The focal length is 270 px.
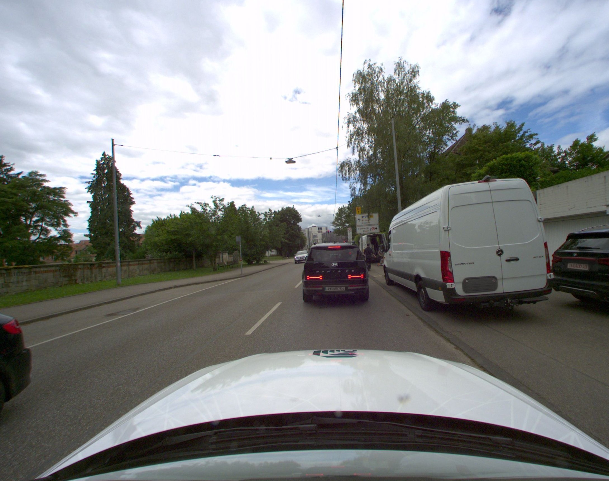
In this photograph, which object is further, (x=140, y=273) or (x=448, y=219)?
(x=140, y=273)

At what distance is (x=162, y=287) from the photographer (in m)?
15.0

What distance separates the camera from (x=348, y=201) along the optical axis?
63.9 meters

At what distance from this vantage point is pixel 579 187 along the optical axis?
29.9 feet

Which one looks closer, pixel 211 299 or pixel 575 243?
pixel 575 243

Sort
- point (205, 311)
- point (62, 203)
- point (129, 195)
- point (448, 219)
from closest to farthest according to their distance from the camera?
point (448, 219) < point (205, 311) < point (62, 203) < point (129, 195)

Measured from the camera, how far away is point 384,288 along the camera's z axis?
31.7 ft

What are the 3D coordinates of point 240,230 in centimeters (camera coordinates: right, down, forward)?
(-775, -125, 3440)

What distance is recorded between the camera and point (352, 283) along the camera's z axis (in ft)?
22.7

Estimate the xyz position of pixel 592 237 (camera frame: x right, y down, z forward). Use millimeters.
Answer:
(5450, -63, 4596)

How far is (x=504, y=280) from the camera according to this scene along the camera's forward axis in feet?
14.7

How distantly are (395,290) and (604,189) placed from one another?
310 inches

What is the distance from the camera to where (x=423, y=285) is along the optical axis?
5809 millimetres

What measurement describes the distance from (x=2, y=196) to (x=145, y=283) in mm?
36147

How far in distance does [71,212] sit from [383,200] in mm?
47797

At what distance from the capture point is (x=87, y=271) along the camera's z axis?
60.5 feet

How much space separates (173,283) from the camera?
55.5 feet

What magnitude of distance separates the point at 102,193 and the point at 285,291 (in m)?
51.5

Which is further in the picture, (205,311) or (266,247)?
(266,247)

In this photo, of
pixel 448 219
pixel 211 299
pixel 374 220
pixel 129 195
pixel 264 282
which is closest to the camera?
pixel 448 219

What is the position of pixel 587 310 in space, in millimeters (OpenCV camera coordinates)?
(5417, 1325, 4618)

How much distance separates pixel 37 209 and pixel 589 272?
5788 centimetres

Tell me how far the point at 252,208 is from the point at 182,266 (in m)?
10.2
